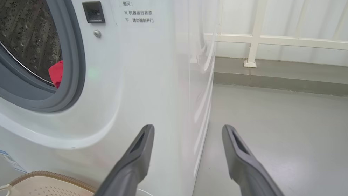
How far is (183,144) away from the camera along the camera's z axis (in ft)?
0.830

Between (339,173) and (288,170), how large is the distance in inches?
6.03

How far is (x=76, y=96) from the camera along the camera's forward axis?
0.898ft

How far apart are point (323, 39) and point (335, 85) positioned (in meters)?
0.237

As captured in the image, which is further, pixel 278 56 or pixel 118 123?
pixel 278 56

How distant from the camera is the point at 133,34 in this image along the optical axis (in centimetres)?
16.6

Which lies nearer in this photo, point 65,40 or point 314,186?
point 65,40

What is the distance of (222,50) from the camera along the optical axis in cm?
101.1

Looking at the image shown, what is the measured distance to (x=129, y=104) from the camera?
8.72 inches

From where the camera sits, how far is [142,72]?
0.188 metres

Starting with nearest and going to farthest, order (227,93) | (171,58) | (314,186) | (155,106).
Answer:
(171,58) → (155,106) → (314,186) → (227,93)

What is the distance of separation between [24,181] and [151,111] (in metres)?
0.410

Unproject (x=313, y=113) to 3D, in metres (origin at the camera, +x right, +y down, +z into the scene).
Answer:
(0.603, 0.065, 0.705)

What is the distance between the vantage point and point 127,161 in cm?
7.2

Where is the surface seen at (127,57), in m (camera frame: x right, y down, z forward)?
(-0.049, -0.042, 0.183)

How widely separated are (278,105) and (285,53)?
390mm

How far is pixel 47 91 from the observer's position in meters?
0.372
